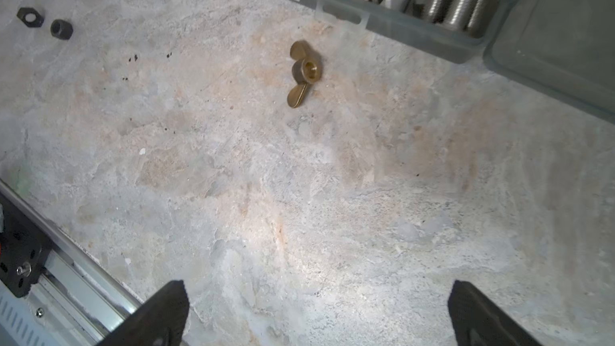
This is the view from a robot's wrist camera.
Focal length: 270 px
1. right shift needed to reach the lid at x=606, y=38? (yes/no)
yes
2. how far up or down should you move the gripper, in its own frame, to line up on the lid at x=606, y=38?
up: 62 mm
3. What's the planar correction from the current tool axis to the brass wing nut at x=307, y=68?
left: 7 mm and up: 31 mm
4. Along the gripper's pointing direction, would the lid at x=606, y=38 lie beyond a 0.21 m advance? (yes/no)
no
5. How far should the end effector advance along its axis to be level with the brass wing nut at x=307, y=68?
184 mm
